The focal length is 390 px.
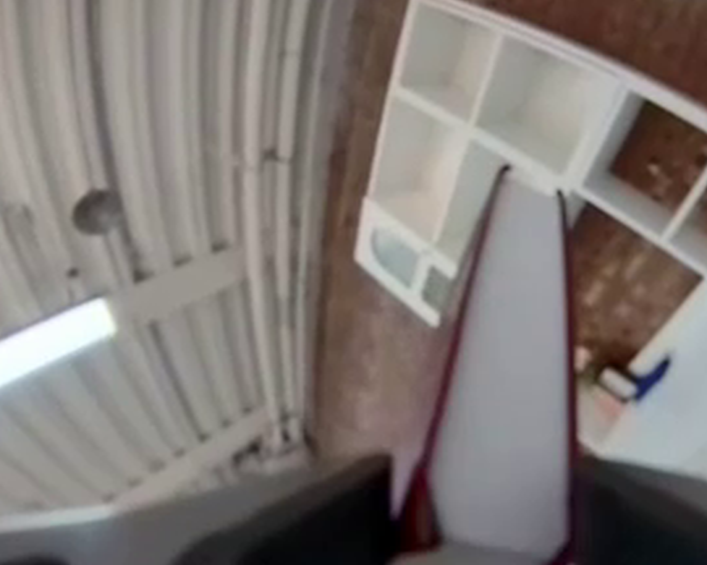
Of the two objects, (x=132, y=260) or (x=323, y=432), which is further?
(x=323, y=432)

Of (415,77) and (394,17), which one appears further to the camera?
(394,17)

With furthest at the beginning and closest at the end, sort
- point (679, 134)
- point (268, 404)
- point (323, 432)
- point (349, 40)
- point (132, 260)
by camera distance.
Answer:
point (323, 432), point (268, 404), point (132, 260), point (349, 40), point (679, 134)

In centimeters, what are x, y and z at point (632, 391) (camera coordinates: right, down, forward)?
(85.5, 35.9, 100.2)

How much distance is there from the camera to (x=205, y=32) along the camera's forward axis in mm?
1532

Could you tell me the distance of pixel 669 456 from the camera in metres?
0.97

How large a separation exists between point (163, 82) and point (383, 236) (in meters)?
1.17

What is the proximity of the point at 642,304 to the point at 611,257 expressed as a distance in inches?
7.23

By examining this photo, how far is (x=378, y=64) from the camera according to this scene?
1.47m

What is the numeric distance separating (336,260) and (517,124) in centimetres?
143.5

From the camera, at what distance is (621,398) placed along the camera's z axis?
1.04m

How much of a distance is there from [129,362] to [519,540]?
2811mm

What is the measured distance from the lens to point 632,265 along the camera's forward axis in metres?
0.96

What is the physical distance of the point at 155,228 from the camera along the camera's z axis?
2.02 metres

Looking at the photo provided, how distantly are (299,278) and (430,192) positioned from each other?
1178 millimetres

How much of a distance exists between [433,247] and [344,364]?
1.77m

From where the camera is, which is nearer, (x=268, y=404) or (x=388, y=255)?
(x=388, y=255)

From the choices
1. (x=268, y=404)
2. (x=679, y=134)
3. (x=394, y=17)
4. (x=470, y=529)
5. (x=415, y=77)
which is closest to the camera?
(x=470, y=529)

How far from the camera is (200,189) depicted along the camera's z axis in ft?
6.69

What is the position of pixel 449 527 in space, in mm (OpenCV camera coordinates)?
(19, 57, 81)

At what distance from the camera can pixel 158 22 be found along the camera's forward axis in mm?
1404

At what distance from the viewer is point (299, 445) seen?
406.7cm

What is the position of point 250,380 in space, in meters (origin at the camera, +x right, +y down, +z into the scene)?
(-0.899, 0.828, 3.428)
